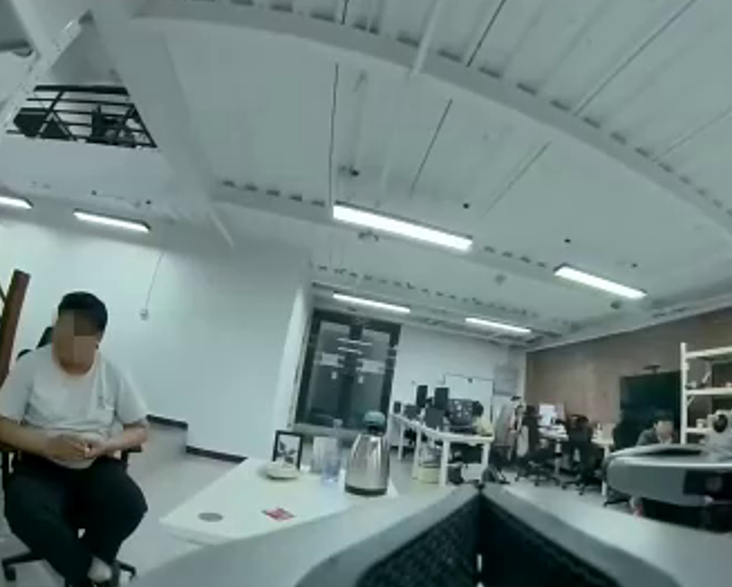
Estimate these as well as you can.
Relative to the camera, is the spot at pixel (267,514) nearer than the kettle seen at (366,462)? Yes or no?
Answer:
Yes.
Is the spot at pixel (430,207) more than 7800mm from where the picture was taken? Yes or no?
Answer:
No.
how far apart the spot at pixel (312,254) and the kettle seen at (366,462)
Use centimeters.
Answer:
408.8
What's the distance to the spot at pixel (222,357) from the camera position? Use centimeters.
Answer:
436.5
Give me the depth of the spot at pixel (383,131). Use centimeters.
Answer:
240.1
